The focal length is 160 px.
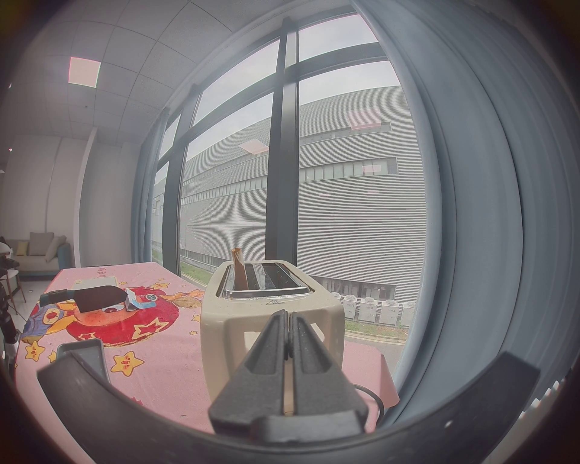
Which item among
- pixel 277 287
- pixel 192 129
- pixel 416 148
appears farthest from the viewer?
pixel 192 129

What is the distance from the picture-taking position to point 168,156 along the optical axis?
1.624 meters

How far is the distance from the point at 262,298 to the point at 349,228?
1.735 ft

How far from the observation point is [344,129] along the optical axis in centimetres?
58.3

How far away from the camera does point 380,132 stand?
0.506 metres

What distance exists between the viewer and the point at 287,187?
697 millimetres

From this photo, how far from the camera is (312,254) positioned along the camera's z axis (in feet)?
2.181

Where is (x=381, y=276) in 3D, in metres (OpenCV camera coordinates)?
(0.338, 0.166, 0.518)

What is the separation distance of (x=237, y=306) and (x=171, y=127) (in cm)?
298.3

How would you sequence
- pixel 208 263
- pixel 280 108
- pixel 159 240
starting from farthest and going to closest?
pixel 159 240
pixel 208 263
pixel 280 108

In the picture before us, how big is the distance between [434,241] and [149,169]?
110.30 inches

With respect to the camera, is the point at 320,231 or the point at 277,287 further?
the point at 320,231

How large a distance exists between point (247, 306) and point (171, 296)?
1.594 ft

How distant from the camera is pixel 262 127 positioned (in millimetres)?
819

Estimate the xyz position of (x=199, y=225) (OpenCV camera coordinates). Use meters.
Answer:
(-0.710, -0.049, 1.138)

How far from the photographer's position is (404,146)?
18.13 inches

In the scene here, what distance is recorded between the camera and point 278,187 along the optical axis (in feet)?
2.220

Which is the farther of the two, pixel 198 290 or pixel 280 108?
pixel 280 108

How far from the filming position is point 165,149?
179.9 cm

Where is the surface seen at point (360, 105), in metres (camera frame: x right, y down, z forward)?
(0.313, -0.559, 0.541)

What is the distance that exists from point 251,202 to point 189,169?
40.14 inches

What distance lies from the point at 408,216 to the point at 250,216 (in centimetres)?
72.9
